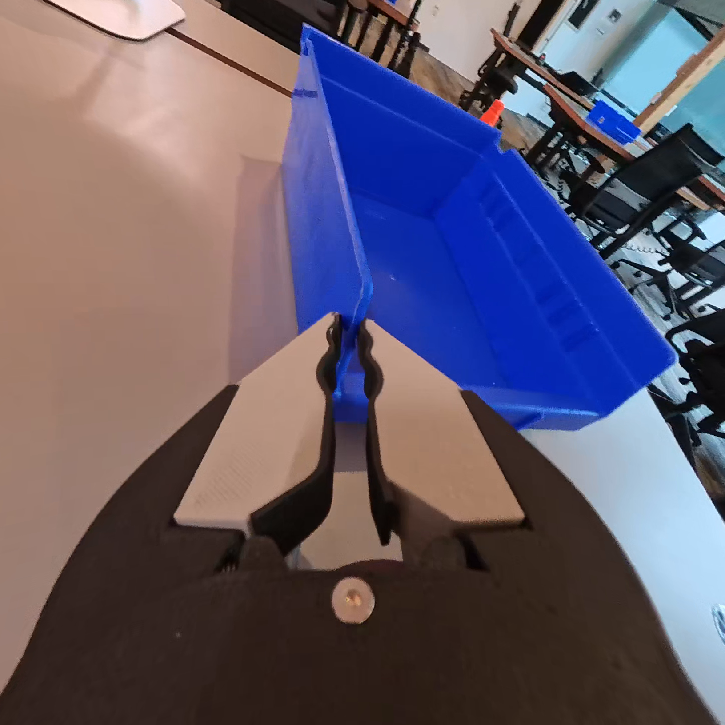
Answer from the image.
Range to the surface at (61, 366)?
about 0.157 m
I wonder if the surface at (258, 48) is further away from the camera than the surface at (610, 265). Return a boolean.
false
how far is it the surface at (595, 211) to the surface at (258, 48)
about 2.775 m
